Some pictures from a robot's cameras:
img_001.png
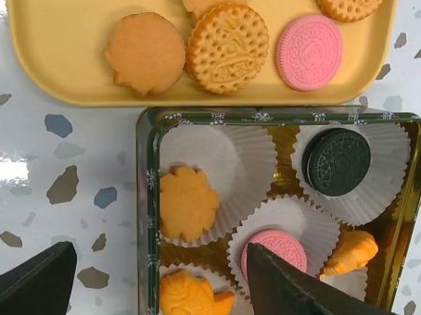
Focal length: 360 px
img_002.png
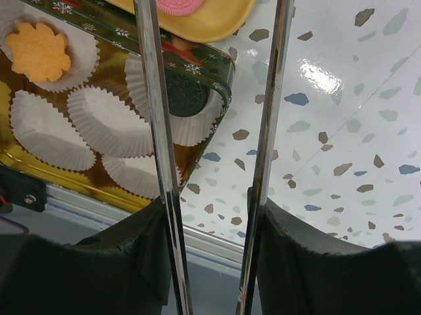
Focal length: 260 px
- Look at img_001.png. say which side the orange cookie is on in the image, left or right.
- Left.
